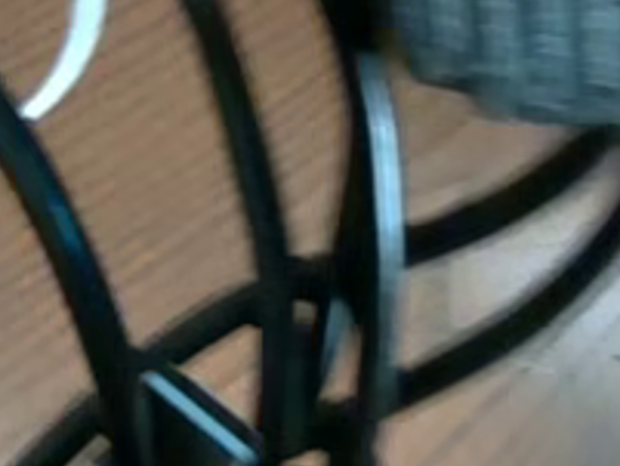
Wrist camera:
**Question:** Range to point (566,353)? Report lengths in mm.
**Answer:** 382 mm.

**Question:** How far does point (547,408) lie from the point of view of this shot? Report lengths in mm.
**Answer:** 372 mm.

**Question:** Distance of point (553,415) from the lens? Report lengths in mm.
**Answer:** 374 mm.

**Question:** If I'm looking through this camera, how far away is point (47,310)? Report lengths in mm.
**Answer:** 236 mm.

**Question:** Need depth of point (149,328) from the camera. Report lengths in mm.
**Answer:** 256 mm.

**Question:** Distance of point (20,328) from the lens? Report lengths in mm.
**Answer:** 230 mm.

**Question:** Judging from the image, how far is point (566,353) from point (547,408)? Report lengths in mm.
**Answer:** 23 mm.

